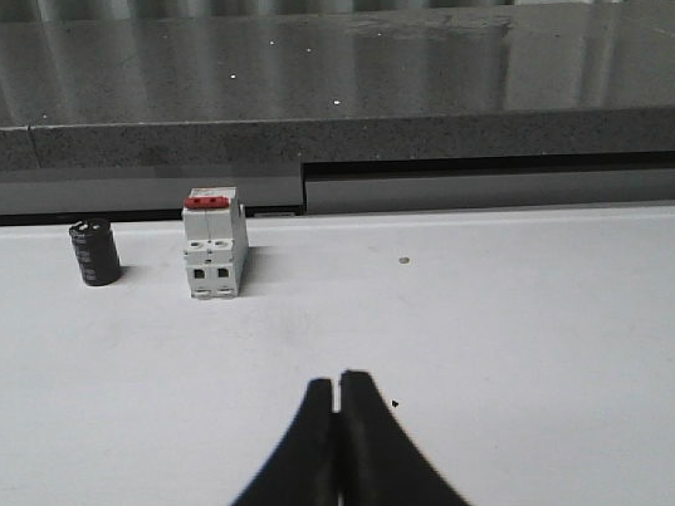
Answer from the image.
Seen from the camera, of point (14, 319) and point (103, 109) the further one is point (103, 109).
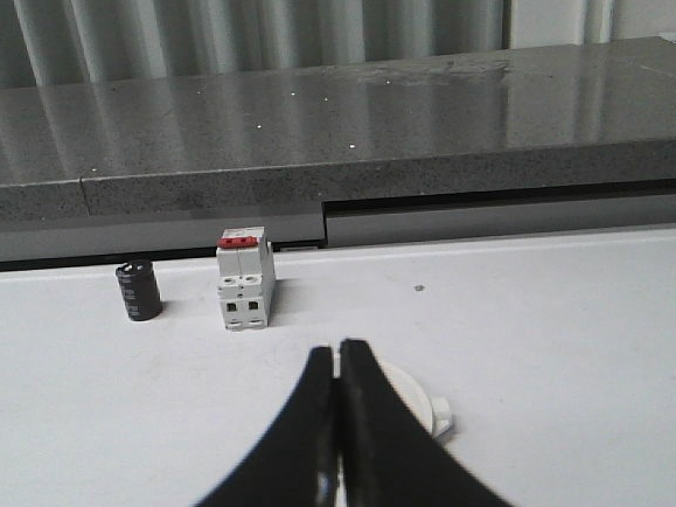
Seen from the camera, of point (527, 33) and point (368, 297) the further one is point (527, 33).
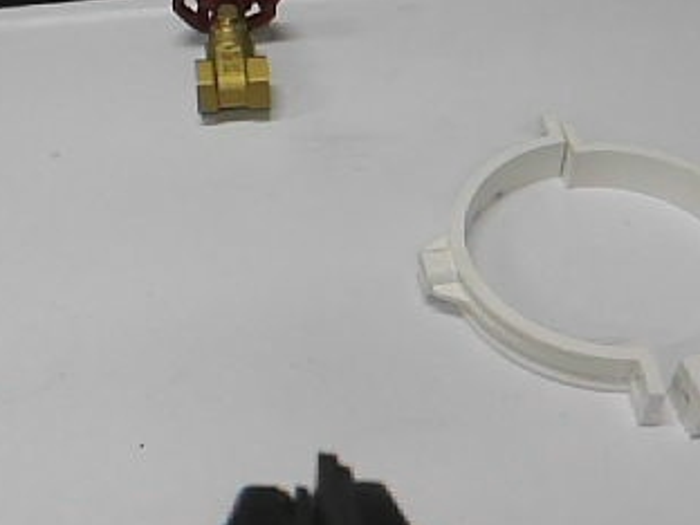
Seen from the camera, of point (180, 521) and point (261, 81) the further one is point (261, 81).
